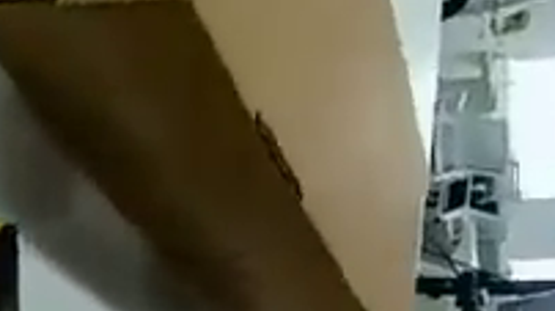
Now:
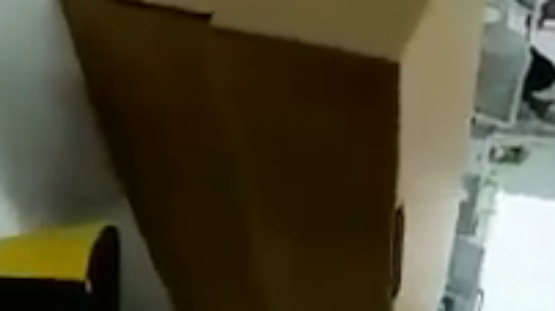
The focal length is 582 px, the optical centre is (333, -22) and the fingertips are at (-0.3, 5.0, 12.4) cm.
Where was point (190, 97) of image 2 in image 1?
[81, 74]
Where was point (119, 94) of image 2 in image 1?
[34, 78]
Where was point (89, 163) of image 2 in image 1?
[38, 147]
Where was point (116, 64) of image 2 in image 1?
[20, 53]
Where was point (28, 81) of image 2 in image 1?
out of view
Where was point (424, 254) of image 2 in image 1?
[371, 153]
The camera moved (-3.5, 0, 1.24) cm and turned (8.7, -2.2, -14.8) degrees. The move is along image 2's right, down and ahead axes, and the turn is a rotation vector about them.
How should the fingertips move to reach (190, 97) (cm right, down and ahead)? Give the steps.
In image 1: (81, 74)
Lens distortion: too large to triangulate
Depth by eye ≈ 12.9 cm
Right of the camera = (x − centre x) × depth / focal length = (190 − 333) × 12.9 / 582 = -3.2 cm
Down from the camera = (y − centre y) × depth / focal length = (97 − (-22)) × 12.9 / 582 = 2.6 cm
Offset = (right, down, depth) − fingertips = (-3.2, 2.6, 12.9) − (-0.3, 5.0, 12.4) = (-2.9, -2.4, 0.5) cm
Would the fingertips close on that exact spot? no
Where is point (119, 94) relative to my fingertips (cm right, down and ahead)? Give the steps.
In image 1: (34, 78)
Lens distortion: too large to triangulate
Depth by eye ≈ 14.4 cm
Right of the camera ≈ -5.7 cm
Down from the camera ≈ 3.1 cm
Offset = (right, down, depth) − fingertips = (-5.7, 3.1, 14.4) − (-0.3, 5.0, 12.4) = (-5.4, -1.9, 2.0) cm
Would the fingertips close on that exact spot? no
